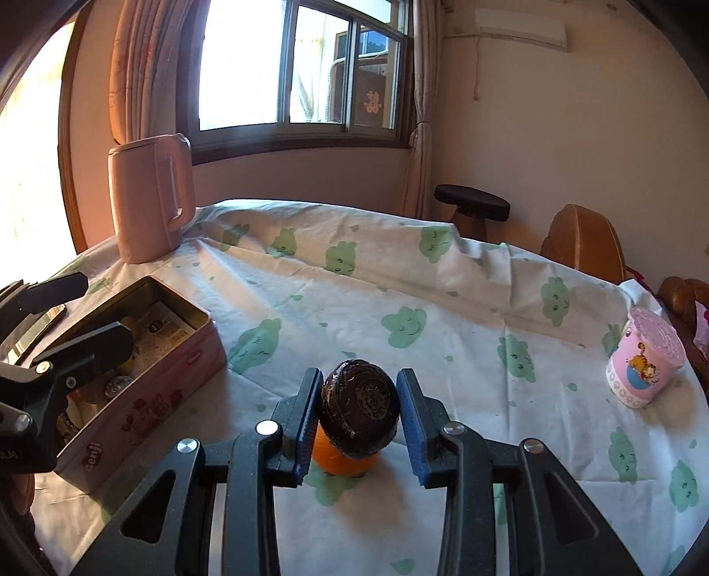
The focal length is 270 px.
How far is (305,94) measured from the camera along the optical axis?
1229 millimetres

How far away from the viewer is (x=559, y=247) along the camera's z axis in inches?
46.32

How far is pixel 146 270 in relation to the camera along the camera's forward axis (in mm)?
340

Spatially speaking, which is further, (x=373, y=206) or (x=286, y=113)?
(x=373, y=206)

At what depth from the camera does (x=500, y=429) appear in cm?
17.4

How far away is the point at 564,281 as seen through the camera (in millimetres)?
279

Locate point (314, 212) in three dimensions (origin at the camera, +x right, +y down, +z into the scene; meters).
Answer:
(-0.065, -0.139, 0.387)

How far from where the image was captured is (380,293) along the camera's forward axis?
31.6 cm

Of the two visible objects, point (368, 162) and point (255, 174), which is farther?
point (368, 162)

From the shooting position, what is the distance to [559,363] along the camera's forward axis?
0.234m

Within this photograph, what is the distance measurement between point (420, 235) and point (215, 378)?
0.951 ft

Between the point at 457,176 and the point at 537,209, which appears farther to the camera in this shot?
the point at 457,176

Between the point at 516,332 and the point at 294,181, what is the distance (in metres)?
1.417

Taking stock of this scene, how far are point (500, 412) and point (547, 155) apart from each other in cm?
232.2

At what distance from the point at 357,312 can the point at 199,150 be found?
1145mm

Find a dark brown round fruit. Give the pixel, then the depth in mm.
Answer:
(359, 407), 100 mm

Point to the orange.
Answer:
[343,458]

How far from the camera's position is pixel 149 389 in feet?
0.477

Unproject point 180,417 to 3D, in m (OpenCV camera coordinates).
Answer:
(-0.138, 0.087, 0.167)
